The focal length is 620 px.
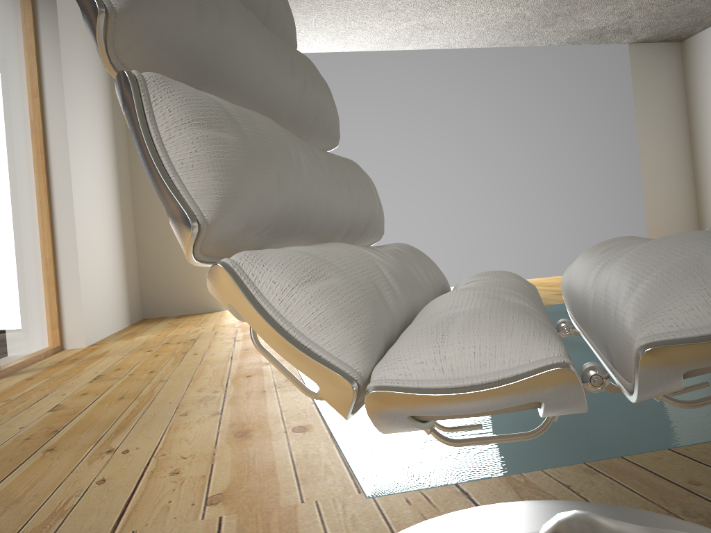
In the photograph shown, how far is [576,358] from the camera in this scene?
76.7 inches

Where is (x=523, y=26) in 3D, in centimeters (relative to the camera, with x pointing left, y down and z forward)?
(-161, -212, 591)

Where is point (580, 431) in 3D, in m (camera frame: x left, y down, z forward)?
(-0.44, 0.36, 1.21)

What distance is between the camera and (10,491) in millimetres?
1164

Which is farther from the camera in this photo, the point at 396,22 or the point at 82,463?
the point at 396,22

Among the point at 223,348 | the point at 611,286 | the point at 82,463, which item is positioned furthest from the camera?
the point at 223,348

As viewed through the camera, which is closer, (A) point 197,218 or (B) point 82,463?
(A) point 197,218

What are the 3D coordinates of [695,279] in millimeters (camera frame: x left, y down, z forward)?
(-189, 17, 343)

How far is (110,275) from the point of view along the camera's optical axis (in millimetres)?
4492

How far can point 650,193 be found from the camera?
6.72 metres

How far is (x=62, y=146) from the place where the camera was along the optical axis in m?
3.66

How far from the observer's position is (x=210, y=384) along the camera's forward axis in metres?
2.09

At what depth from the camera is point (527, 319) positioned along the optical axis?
379mm

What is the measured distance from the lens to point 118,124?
5.37m

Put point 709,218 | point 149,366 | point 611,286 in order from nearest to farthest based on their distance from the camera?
1. point 611,286
2. point 149,366
3. point 709,218

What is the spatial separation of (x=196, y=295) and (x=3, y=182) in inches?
115

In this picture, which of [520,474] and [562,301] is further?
[562,301]

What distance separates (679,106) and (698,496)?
6.97 meters

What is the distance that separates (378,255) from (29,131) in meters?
3.49

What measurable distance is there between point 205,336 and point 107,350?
54cm

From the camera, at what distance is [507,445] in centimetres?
117

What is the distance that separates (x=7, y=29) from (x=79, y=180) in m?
0.96

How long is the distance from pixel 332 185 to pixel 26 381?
2.40m
